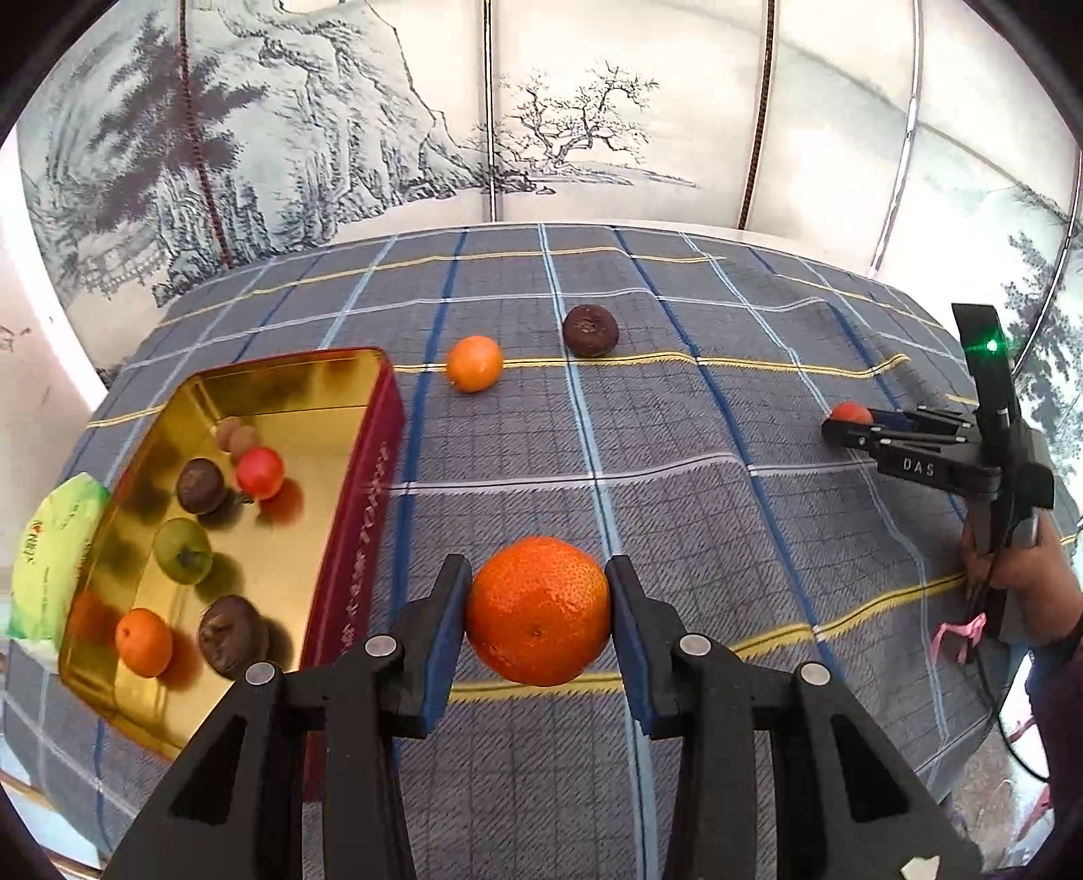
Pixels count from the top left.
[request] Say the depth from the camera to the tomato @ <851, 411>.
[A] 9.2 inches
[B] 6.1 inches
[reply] A
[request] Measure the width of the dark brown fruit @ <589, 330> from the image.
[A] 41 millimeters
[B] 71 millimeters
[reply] A
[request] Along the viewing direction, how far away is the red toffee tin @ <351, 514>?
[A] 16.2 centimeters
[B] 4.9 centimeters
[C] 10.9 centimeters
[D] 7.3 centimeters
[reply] A
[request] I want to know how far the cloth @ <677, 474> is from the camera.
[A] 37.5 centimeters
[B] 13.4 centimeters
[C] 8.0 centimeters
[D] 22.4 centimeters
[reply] D
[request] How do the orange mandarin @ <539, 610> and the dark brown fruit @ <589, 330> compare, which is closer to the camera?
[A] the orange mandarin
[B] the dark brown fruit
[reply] A
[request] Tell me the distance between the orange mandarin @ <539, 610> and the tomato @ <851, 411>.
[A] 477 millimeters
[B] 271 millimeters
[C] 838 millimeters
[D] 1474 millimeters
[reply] B
